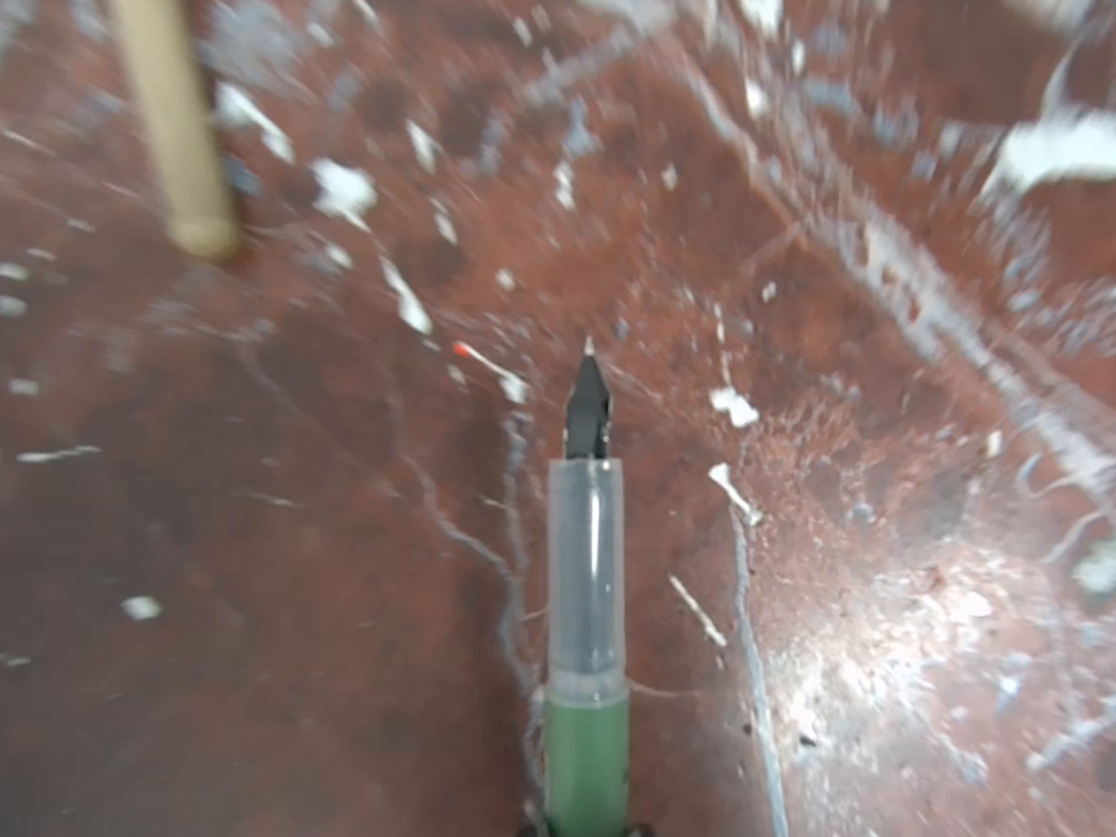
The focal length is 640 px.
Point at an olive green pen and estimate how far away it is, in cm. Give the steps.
Position in the image: (598, 734)
Endpoints: (545, 710), (628, 710)
Size in pixels = 628 - 545 = 83 px
True size ≈ 1.1 cm
Distance from the camera = focal length * true size / size in pixels = 640 * 1.1 / 83 = 8.5 cm
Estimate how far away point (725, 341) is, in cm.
11.8
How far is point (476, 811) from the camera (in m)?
0.12
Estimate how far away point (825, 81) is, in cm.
11.6
